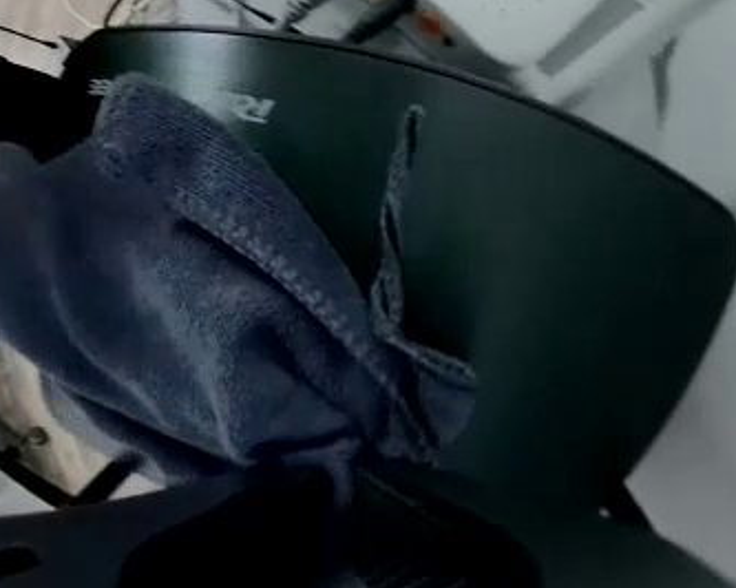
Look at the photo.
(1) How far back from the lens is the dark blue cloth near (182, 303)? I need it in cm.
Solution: 9.3 cm
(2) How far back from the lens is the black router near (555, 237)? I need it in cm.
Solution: 8.9 cm
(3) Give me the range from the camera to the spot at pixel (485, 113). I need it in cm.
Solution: 8.1 cm
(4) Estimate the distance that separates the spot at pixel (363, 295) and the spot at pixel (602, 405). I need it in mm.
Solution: 91 mm
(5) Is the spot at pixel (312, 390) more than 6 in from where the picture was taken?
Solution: No
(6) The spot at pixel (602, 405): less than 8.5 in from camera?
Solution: Yes
